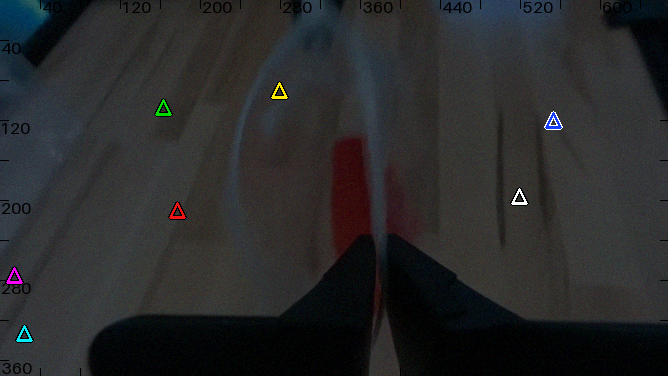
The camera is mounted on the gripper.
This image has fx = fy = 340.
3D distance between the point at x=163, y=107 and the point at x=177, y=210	148mm
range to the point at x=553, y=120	300mm
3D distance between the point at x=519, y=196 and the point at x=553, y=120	89mm
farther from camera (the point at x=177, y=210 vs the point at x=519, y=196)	the point at x=177, y=210
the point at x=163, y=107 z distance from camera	387mm
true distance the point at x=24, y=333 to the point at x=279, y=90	312mm
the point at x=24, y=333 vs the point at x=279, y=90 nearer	the point at x=24, y=333
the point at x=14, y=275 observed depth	301mm
